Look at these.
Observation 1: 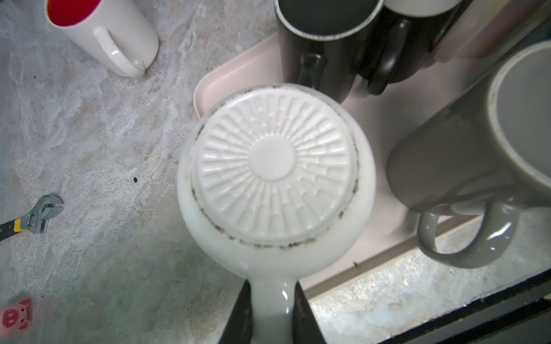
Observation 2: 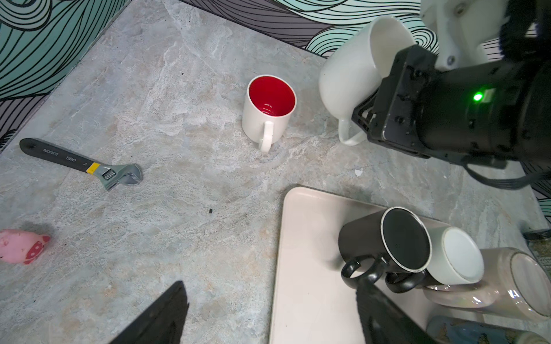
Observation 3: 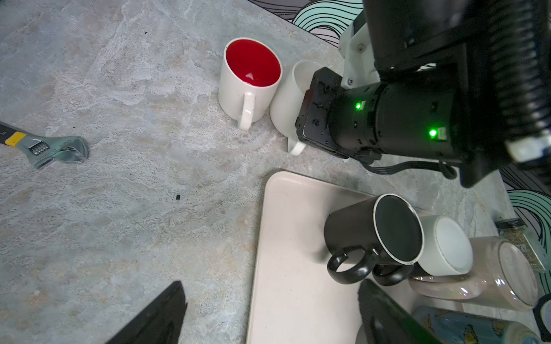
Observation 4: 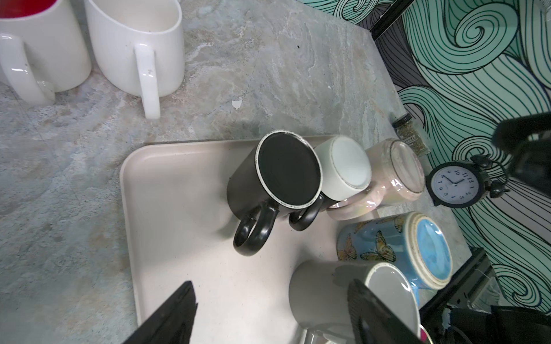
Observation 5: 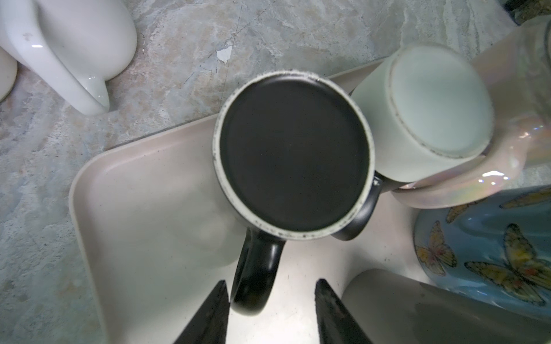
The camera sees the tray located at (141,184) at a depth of 16.3 centimeters.
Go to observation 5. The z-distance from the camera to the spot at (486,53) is 13.9 centimeters.
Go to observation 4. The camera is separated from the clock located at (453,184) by 47.5 centimeters.
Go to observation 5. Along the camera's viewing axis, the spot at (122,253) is 15.0 centimeters out.
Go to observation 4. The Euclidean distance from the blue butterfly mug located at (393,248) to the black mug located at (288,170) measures 15.8 centimeters.
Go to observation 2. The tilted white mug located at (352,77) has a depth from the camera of 21.3 centimeters.
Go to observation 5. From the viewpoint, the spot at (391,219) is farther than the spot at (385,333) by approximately 7.6 centimeters.
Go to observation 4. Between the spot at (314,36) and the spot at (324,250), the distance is 47.5 centimeters.
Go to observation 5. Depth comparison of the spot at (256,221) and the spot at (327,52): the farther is the spot at (327,52).
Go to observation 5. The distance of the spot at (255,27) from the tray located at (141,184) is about 19.8 centimeters.
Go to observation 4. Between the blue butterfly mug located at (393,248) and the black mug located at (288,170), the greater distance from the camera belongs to the blue butterfly mug.
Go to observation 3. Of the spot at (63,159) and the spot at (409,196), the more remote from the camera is the spot at (409,196).
